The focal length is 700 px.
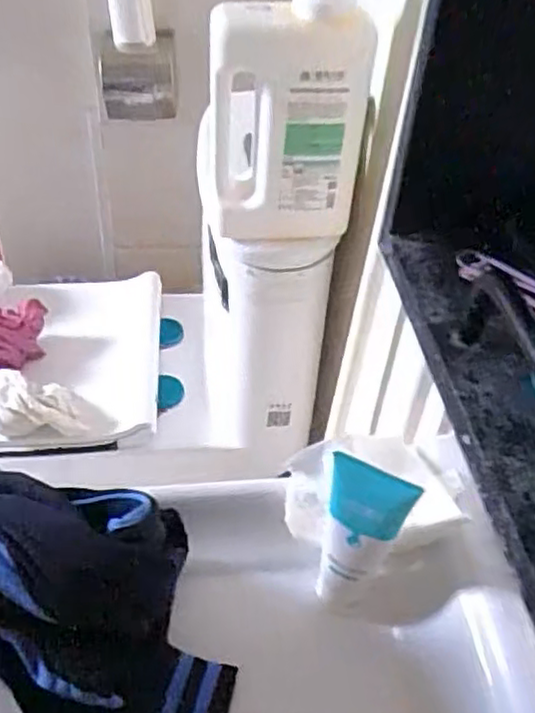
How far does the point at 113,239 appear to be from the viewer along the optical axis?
1.640 metres

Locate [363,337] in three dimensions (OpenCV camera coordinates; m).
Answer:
(0.098, -0.020, 0.714)

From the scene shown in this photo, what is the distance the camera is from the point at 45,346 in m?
1.162

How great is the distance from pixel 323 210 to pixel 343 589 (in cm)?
40.4

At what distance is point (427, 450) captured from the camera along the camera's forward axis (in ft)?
1.895

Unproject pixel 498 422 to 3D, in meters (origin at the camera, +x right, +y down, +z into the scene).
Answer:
(0.096, 0.027, 0.291)

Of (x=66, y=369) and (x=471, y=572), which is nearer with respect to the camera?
(x=471, y=572)

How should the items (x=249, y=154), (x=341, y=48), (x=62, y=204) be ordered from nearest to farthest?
(x=341, y=48), (x=249, y=154), (x=62, y=204)

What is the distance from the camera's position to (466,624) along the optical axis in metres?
0.491

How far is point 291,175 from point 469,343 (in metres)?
0.447

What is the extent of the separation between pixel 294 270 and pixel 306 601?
39.5cm

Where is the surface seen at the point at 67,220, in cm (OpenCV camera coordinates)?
(-48.5, -33.1, 167.0)

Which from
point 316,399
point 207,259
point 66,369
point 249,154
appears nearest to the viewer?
point 249,154

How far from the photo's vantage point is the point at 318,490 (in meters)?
0.539

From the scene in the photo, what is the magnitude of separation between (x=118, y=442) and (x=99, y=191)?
0.764m

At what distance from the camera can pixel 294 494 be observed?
541mm

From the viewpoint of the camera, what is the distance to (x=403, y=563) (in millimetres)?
554

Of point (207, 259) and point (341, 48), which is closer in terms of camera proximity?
point (341, 48)

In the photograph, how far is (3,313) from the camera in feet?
3.567

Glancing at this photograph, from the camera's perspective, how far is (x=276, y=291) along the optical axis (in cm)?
85.8

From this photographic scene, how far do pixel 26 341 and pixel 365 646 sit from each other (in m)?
0.756

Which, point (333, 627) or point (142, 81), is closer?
point (333, 627)

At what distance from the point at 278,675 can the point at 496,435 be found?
0.324 metres
